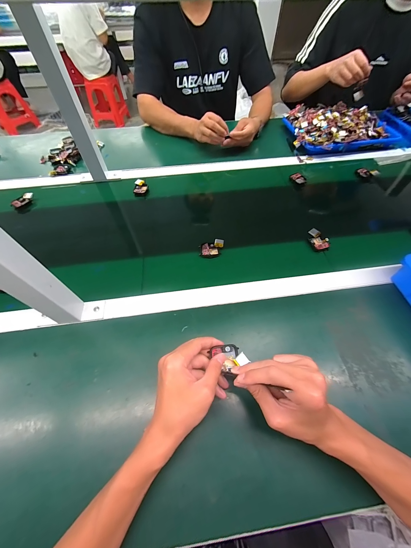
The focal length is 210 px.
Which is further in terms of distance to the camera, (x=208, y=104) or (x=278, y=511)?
(x=208, y=104)

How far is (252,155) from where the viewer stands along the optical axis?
2.520ft

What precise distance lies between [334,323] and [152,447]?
0.361m

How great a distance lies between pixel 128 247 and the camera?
34.17 inches

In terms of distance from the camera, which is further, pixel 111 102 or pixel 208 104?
pixel 111 102

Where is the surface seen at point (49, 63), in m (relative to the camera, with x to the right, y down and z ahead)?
(-0.307, -0.414, 0.420)

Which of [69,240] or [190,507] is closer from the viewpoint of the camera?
[190,507]

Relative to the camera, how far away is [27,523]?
25.7 cm

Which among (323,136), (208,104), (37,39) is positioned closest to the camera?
(37,39)

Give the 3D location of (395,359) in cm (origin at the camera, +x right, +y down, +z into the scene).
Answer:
(32.2, 14.5, 36.2)

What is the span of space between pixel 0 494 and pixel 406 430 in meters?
0.557

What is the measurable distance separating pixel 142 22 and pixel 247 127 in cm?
48.8

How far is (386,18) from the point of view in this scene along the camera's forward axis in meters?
0.730

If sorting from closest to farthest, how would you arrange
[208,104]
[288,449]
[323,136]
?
[288,449]
[323,136]
[208,104]

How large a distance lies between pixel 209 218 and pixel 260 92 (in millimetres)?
641

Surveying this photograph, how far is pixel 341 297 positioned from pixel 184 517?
42.4cm

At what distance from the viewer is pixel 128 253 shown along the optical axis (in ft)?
2.885

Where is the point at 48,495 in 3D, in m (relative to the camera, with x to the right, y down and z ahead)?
(-0.198, 0.278, 0.268)

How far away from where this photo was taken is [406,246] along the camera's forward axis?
0.507m

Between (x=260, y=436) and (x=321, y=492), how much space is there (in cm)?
9.1

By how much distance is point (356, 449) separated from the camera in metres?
0.248

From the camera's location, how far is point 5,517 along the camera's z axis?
10.30 inches

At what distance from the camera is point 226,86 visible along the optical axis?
2.738 feet
